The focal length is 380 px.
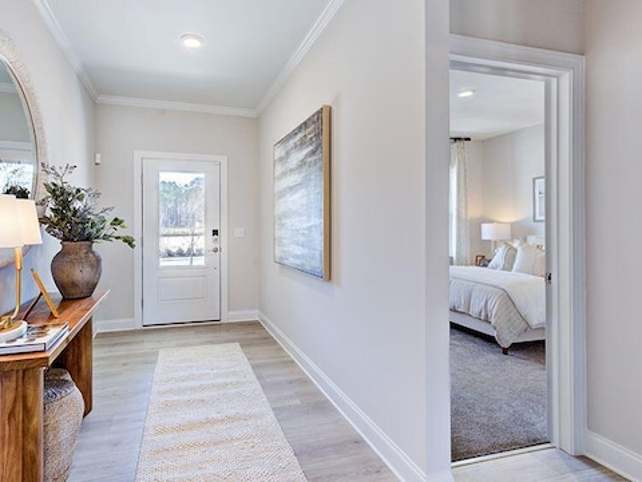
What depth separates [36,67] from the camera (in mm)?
2224

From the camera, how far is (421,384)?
65.1 inches

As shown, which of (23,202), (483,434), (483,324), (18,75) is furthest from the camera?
(483,324)

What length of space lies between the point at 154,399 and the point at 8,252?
4.46 ft

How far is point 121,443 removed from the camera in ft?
6.35

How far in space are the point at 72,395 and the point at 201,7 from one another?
2404 millimetres

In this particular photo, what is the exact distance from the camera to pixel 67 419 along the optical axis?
5.20 feet

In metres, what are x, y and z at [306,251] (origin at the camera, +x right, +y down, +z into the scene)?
(-0.12, 0.08, 2.85)

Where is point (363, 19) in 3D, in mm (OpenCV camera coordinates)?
(225, -1238, 2134)

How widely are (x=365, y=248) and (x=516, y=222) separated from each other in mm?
4773

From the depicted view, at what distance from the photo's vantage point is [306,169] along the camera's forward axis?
2831mm

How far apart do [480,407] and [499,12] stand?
7.46 feet

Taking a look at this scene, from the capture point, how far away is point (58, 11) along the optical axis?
7.77ft

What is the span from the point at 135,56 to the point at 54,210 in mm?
1808

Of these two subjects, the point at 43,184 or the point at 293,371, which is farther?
the point at 293,371

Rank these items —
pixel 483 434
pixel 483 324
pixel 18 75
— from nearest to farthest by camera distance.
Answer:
1. pixel 18 75
2. pixel 483 434
3. pixel 483 324

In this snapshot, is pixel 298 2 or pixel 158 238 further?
pixel 158 238

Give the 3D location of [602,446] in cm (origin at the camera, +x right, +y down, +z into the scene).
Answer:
(136, 101, 199)

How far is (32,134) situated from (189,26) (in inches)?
52.3

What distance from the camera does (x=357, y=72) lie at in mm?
2197

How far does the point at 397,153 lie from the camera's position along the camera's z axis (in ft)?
5.97

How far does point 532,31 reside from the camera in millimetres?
1992
